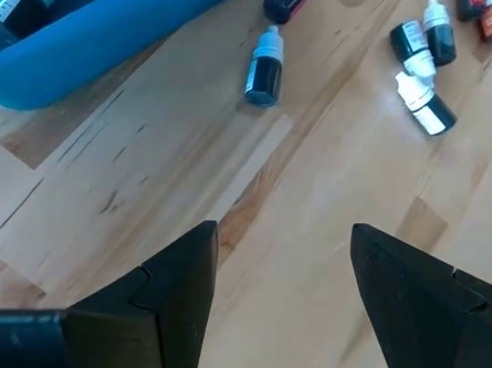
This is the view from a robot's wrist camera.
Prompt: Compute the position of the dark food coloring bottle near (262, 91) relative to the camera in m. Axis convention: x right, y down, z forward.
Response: 0.002, -0.049, 0.198

